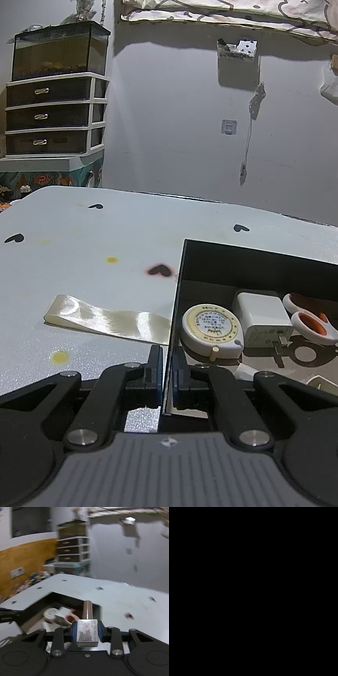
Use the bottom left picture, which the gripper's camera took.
### Give me the range from the camera to the gel polish bottle at (x=87, y=630). Report lengths in cm. Digits only.
11.3

### Which one is deeper in the image, point (x=69, y=589) or point (x=61, y=532)?
point (x=61, y=532)

### Say the depth of point (x=136, y=528). Report lengths in cm. Digits only.
76.2

### Where along the depth axis is point (x=67, y=612), counting from the camera? Report lengths in cm. Digits only.
31.3

